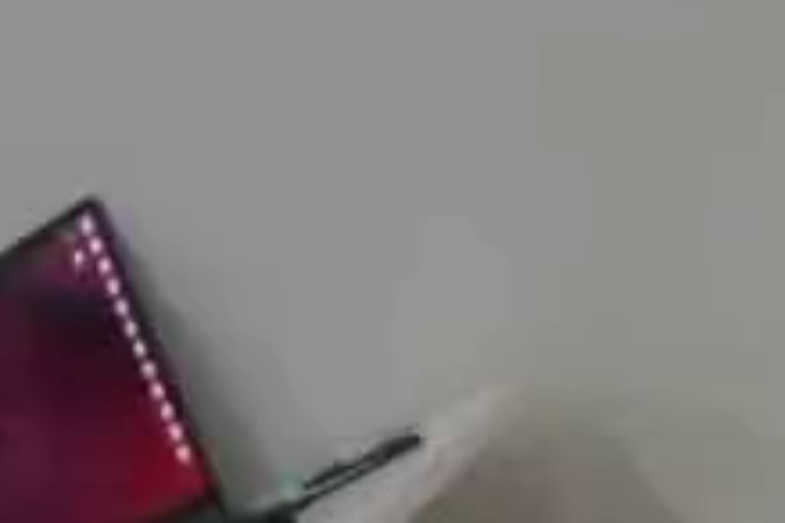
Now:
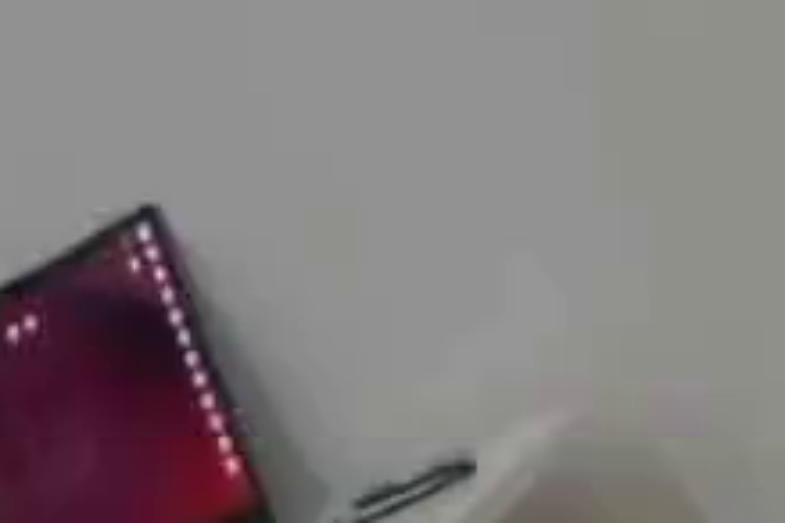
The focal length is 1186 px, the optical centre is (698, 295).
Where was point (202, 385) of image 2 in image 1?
[150, 374]
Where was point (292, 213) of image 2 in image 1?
[232, 198]
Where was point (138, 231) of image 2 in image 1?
[81, 224]
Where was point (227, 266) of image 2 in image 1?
[170, 254]
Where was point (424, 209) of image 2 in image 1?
[363, 189]
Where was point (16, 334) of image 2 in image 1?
out of view
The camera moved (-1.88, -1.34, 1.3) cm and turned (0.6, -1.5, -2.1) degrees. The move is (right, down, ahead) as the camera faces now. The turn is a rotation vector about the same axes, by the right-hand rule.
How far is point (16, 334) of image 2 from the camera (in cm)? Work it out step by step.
Match in image 1: out of view, so can't triangulate
Estimated depth ~ 89.3 cm
